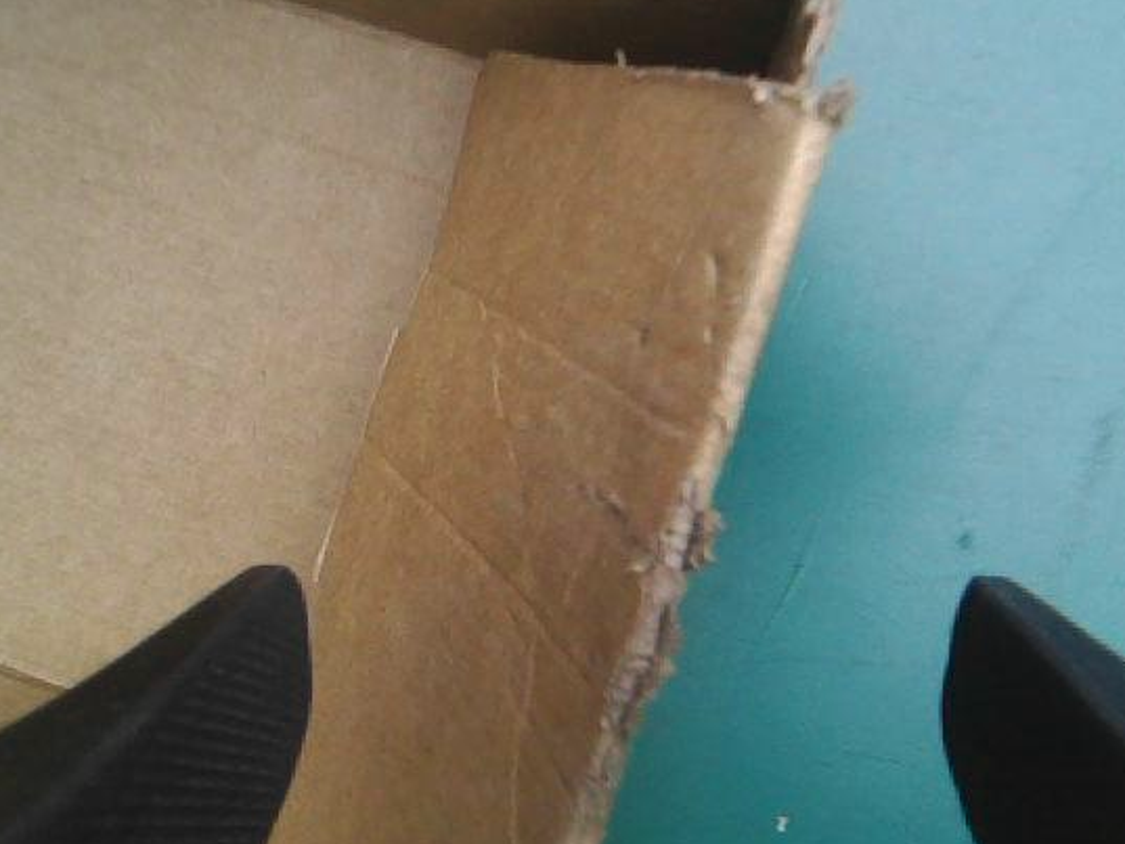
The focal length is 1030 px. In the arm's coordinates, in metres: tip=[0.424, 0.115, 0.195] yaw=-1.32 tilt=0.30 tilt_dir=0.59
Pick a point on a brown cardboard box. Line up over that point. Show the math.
Brown cardboard box: at (329, 294)
Where the gripper would land: (634, 626)
Error right in the image ≈ -0.081 m
Error up in the image ≈ 0.038 m
Image right, in the arm's axes = (cos(yaw), sin(yaw)) = (cos(-1.32), sin(-1.32)) = (0.248, -0.969)
Image up, in the arm's axes = (-sin(yaw), cos(yaw)) = (0.969, 0.248)
Move = error right * image right + error up * image up = -0.081 * (0.248, -0.969) + 0.038 * (0.969, 0.248) = (0.017, 0.088) m
Target = tip + move = (0.424, 0.115) + (0.017, 0.088) = (0.441, 0.203) m
Length of the move = sqrt(0.017^2 + 0.088^2) = 0.090 m
Lined up to begin with (within 0.02 m)? 0.090 >= 0.02, so no
